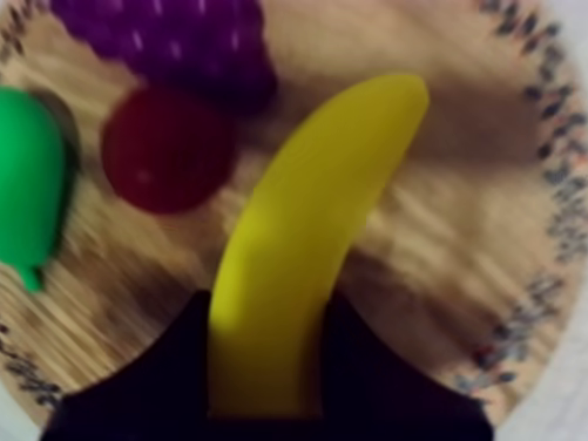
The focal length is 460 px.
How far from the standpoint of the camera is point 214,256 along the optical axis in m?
0.181

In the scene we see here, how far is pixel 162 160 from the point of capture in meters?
0.138

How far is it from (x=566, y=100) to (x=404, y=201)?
7.7cm

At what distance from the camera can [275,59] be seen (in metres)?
0.173

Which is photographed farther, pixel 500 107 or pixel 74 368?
pixel 74 368

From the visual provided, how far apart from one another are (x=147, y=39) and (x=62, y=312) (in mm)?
131

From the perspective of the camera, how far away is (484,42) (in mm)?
154

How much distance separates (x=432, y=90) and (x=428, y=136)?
18 millimetres

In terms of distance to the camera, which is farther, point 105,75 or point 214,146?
point 105,75

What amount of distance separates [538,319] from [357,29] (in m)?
0.132

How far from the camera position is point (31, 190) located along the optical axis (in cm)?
15.8

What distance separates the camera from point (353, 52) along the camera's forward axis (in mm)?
166

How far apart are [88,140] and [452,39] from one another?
0.518 ft

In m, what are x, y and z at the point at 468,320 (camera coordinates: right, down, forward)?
(0.067, 0.038, 0.163)

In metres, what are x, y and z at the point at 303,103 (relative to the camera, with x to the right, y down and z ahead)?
(0.004, -0.045, 0.172)

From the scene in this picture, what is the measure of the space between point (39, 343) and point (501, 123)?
0.225 m

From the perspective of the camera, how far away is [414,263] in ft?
0.550

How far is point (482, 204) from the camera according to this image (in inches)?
6.30

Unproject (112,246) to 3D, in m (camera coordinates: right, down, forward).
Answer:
(-0.079, 0.011, 0.187)

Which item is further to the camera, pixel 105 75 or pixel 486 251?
pixel 105 75

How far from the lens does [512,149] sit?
0.511ft
